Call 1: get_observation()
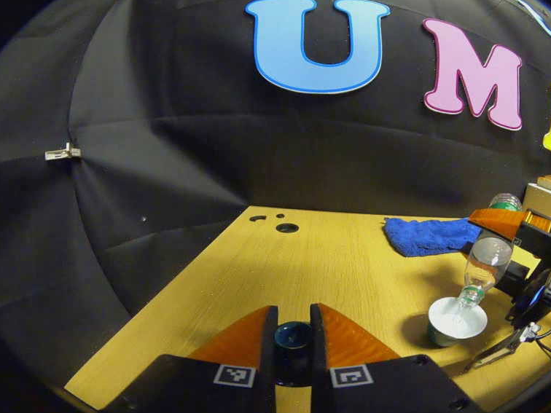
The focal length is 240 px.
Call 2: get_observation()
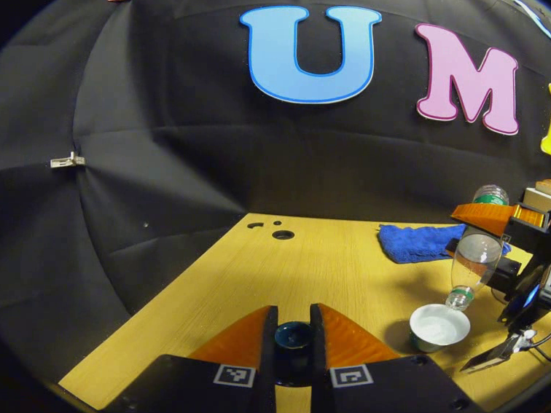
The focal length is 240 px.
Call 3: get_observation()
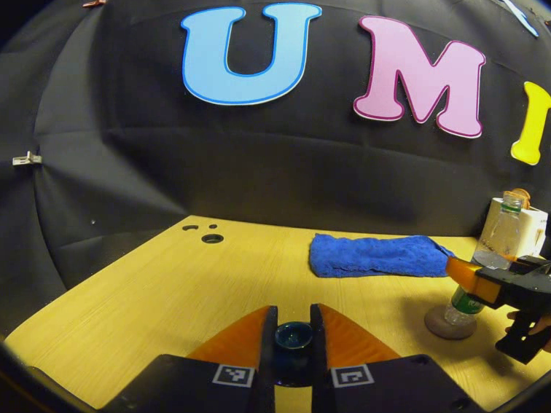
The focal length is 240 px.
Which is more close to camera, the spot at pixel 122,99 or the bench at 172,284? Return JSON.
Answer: {"result": "bench at 172,284"}
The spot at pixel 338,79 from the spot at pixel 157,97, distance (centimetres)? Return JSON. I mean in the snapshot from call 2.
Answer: {"result_cm": 48.3}
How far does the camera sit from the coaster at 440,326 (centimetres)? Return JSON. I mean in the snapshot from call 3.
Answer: {"result_cm": 23.5}
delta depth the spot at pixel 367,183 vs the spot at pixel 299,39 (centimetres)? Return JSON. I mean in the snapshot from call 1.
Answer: {"result_cm": 17.3}
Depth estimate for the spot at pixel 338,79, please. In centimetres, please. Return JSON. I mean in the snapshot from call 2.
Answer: {"result_cm": 43.7}
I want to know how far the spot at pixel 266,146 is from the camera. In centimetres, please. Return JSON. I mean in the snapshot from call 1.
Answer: {"result_cm": 55.9}
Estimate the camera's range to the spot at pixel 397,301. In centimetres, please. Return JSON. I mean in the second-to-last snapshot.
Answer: {"result_cm": 30.6}
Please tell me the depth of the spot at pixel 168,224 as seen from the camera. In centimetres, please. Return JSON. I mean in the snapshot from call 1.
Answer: {"result_cm": 63.3}
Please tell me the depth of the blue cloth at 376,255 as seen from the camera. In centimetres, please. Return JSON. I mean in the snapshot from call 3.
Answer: {"result_cm": 44.7}
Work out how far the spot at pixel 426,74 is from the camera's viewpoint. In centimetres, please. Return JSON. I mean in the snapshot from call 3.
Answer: {"result_cm": 35.8}
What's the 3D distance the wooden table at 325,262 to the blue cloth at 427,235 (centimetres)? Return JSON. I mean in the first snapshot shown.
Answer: {"result_cm": 25.0}
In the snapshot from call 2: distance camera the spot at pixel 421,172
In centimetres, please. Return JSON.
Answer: {"result_cm": 51.2}
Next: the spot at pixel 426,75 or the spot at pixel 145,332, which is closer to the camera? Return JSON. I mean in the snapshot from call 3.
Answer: {"result": "spot at pixel 145,332"}
